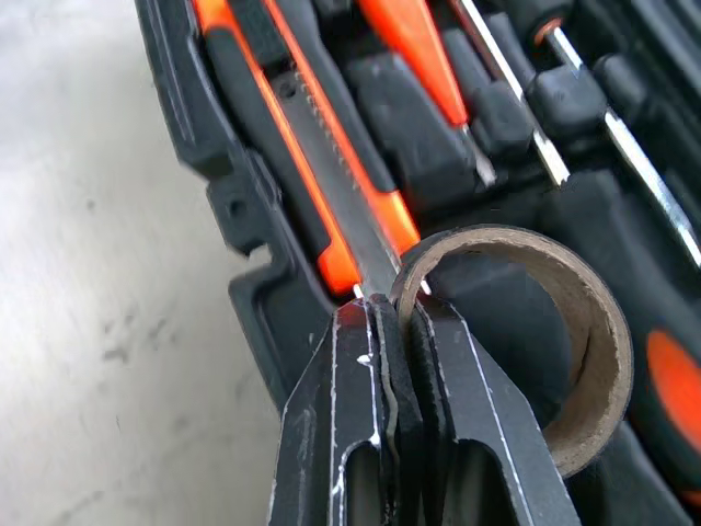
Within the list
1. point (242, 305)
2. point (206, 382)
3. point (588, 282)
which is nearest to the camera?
point (588, 282)

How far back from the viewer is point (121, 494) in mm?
132

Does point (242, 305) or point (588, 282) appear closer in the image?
point (588, 282)

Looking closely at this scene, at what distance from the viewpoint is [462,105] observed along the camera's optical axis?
0.428 feet

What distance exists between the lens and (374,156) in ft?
0.409

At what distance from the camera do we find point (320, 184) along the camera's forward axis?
0.409 feet

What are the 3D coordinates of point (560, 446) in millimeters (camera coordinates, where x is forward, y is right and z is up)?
(84, 43, -36)

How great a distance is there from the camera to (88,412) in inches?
5.44

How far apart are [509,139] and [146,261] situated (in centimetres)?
12.6

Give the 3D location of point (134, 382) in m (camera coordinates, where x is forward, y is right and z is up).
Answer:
(0.140, -0.069, -0.039)

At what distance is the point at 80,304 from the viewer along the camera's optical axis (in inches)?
5.76

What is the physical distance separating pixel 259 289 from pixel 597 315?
0.078 metres

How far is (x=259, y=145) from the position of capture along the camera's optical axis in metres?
0.127

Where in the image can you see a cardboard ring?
(592, 330)

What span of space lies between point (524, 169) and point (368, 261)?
0.188 ft

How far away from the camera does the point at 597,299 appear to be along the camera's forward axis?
85mm

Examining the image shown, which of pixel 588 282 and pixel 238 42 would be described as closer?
pixel 588 282

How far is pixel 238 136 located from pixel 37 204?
86 millimetres
